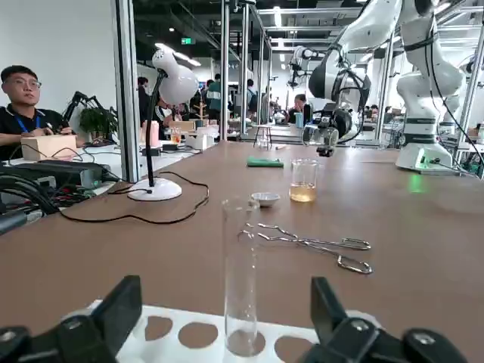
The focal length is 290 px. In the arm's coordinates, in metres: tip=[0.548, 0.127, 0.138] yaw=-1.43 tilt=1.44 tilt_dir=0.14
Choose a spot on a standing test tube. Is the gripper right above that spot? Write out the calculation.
Standing test tube: at (240, 273)
Spot straight below the gripper: (227, 280)
Offset right in the image ≈ 0.007 m
Offset up in the image ≈ -0.003 m
Image right, in the arm's axes = (cos(yaw), sin(yaw)) = (cos(-1.43), sin(-1.43)) = (0.140, -0.990)
Image up, in the arm's axes = (-sin(yaw), cos(yaw)) = (0.990, 0.140)
Move = offset right · image right + offset up · image up = 0.007 · (0.140, -0.990) + (-0.003) · (0.990, 0.140) = (-0.002, -0.007) m
Target = tip + move = (0.548, 0.127) + (-0.002, -0.007) = (0.546, 0.120) m
Distance to move = √((-0.002)² + (-0.007)²) = 0.007 m
Lined up (within 0.02 m)? 0.007 < 0.02, so yes
